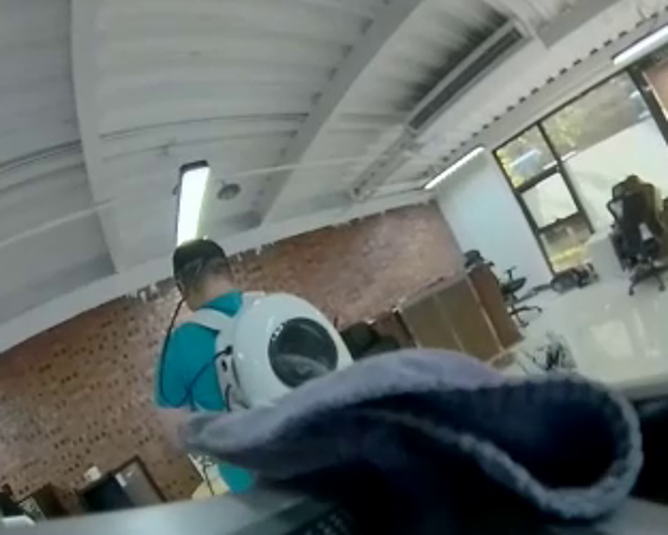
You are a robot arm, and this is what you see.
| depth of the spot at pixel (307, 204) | 4462 millimeters |
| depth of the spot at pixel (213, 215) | 3665 millimeters |
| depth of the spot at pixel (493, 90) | 2704 millimeters |
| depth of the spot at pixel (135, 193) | 2613 millimeters |
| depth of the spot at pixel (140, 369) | 3016 millimeters |
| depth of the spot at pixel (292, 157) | 3110 millimeters |
